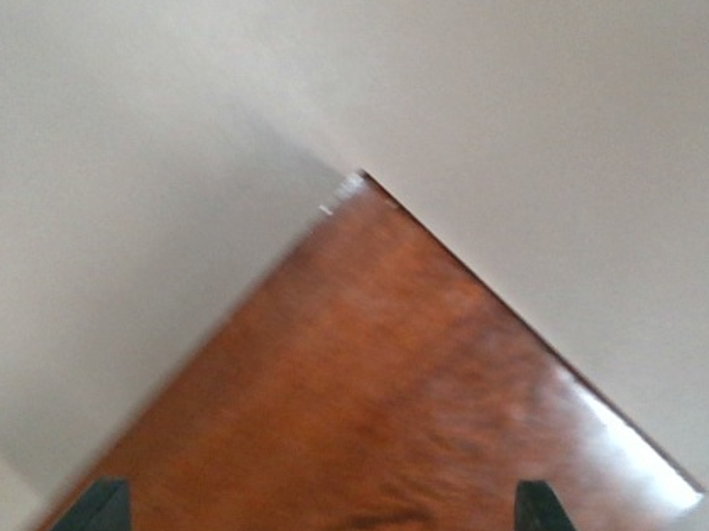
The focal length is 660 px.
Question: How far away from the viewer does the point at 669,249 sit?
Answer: 22.0 inches

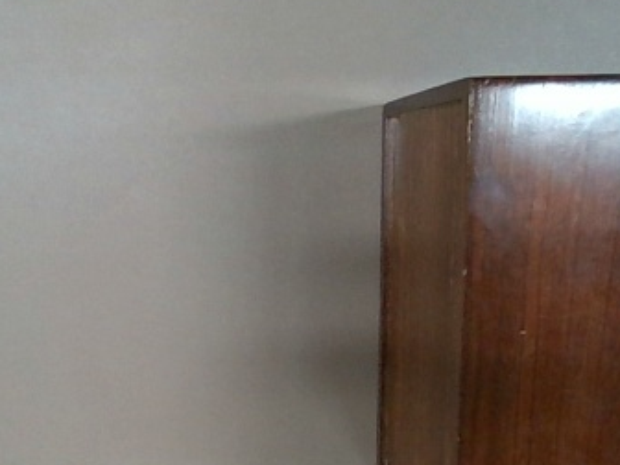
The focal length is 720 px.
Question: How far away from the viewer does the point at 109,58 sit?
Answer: 23.8 inches

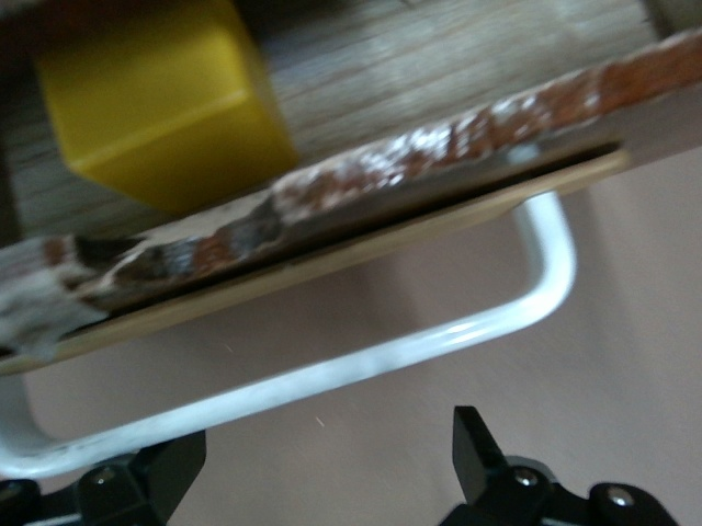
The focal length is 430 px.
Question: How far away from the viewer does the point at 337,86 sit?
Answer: 7.1 inches

